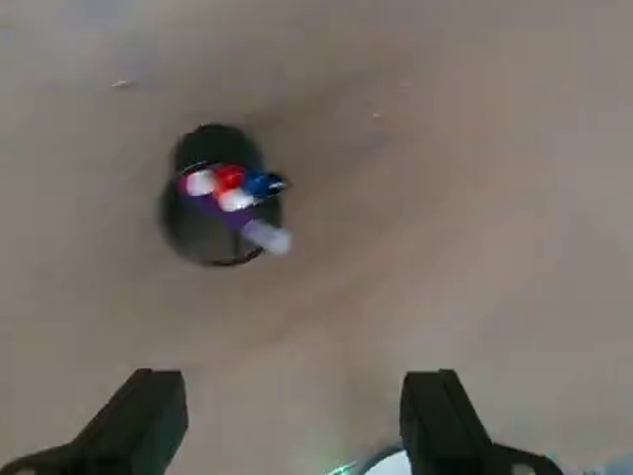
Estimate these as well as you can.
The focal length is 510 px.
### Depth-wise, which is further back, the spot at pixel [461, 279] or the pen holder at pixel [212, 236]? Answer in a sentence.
I think the spot at pixel [461, 279].

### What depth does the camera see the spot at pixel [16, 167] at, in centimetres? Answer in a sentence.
Its depth is about 41.3 cm.

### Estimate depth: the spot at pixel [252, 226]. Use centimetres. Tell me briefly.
Roughly 38.1 cm from the viewpoint.

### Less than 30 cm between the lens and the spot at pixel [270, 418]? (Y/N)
N

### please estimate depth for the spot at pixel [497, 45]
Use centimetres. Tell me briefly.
Roughly 45.1 cm from the viewpoint.

